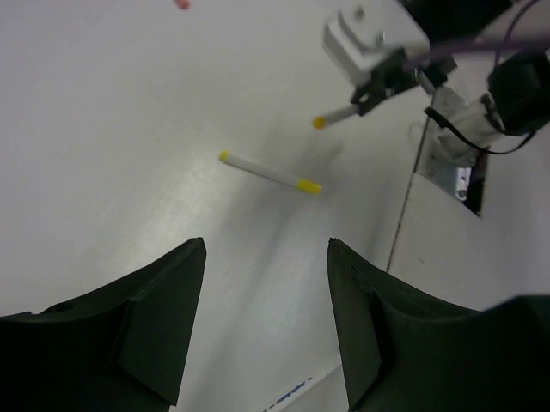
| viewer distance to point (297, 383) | 0.32m. |
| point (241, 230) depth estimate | 0.35m. |
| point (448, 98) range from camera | 0.56m. |
